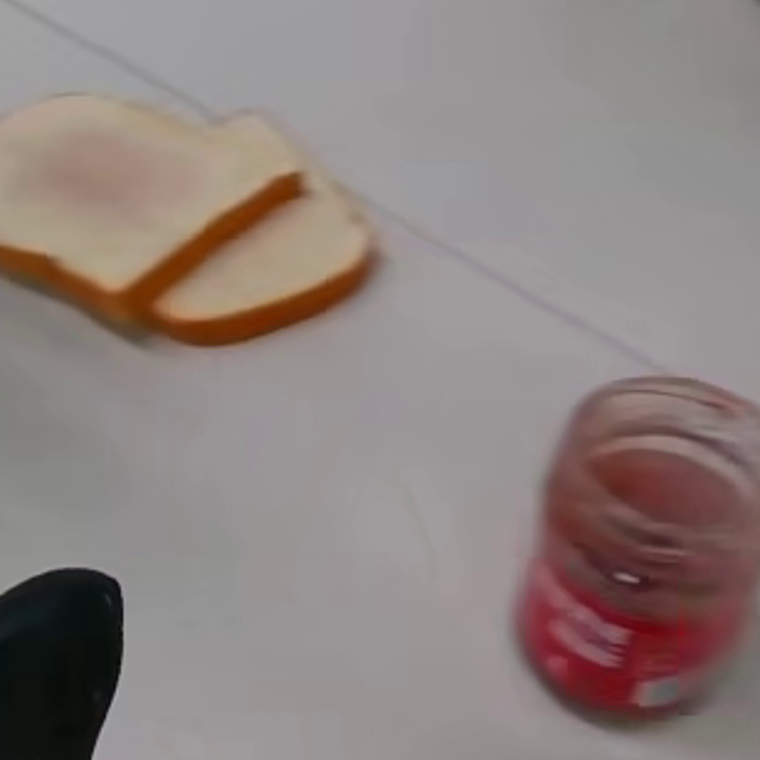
Q1. Measured from the camera, what are the coordinates of the jam jar along x right, y down, z forward? Please use inches.
A1. [2.7, 1.0, 9.1]

